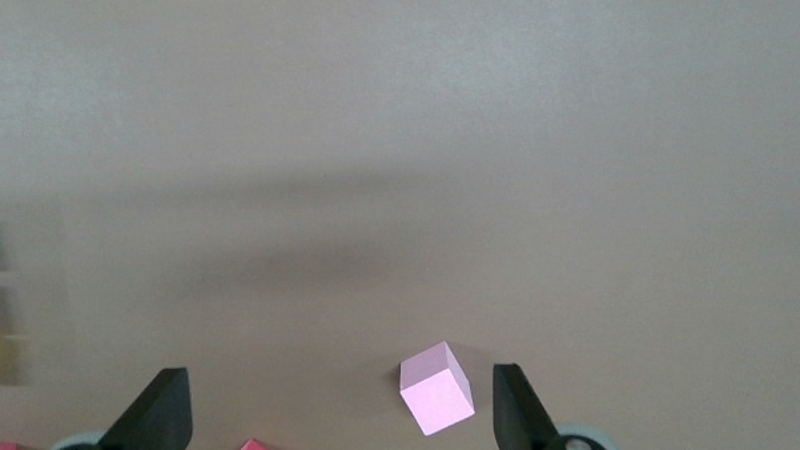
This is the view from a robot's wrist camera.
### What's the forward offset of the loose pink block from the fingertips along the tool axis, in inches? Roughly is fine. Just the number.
14

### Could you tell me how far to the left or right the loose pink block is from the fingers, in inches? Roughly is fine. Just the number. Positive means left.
-3

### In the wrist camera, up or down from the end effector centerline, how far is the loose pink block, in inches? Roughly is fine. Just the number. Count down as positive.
+8

